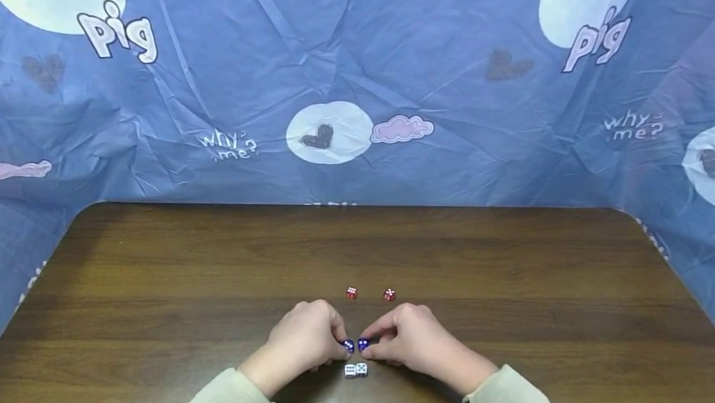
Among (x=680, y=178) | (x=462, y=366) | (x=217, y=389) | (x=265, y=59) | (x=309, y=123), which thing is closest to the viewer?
(x=217, y=389)

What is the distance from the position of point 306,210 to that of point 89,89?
1.267ft

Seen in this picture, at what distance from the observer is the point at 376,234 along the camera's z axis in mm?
722

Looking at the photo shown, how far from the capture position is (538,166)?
0.700m

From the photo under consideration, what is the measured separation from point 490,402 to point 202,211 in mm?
563

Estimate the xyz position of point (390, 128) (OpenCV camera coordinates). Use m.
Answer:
(0.047, -0.116, 0.615)

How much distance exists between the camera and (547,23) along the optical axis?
0.487 m

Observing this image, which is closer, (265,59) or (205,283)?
(265,59)

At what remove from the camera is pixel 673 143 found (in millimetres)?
663

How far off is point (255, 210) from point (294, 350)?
0.378 meters

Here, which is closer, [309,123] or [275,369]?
[275,369]

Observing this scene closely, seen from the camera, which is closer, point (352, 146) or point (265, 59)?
point (265, 59)

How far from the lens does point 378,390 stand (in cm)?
52.1

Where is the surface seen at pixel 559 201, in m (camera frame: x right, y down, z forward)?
(0.366, 0.000, 0.784)

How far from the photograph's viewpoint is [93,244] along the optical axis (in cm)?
65.1

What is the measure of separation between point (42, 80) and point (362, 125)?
1.324ft

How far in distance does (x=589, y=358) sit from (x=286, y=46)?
587 millimetres

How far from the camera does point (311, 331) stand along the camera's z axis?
461mm

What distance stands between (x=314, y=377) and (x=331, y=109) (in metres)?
0.387

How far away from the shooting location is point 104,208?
72.4cm

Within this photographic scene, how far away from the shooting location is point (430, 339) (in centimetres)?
47.2

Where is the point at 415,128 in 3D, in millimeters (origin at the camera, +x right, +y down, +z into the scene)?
(83, -117, 622)

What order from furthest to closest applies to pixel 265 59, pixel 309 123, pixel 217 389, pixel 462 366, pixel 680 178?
pixel 680 178, pixel 309 123, pixel 265 59, pixel 462 366, pixel 217 389
